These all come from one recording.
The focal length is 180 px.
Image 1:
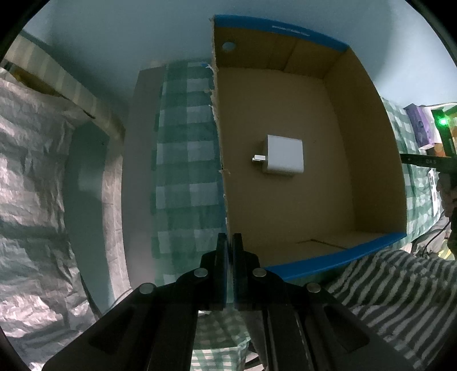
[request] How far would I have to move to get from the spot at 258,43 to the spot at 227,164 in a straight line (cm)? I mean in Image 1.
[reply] About 20.0 centimeters apart.
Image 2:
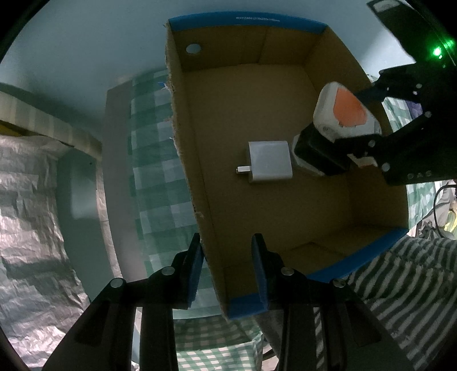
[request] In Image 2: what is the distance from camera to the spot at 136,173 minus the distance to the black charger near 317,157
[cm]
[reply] My estimate is 3.5 centimeters.
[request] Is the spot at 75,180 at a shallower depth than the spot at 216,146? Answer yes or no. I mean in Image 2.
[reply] no
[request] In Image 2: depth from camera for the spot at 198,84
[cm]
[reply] Its depth is about 22.9 centimeters.
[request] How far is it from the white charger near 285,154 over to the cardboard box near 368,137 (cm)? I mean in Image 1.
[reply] Looks like 14.5 centimeters.
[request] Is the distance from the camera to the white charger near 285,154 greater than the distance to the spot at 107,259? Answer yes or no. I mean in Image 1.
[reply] no
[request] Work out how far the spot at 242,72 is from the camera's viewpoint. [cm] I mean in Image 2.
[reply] It's 23.4 centimeters away.
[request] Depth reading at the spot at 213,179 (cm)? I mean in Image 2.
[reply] Looks like 22.0 centimeters.
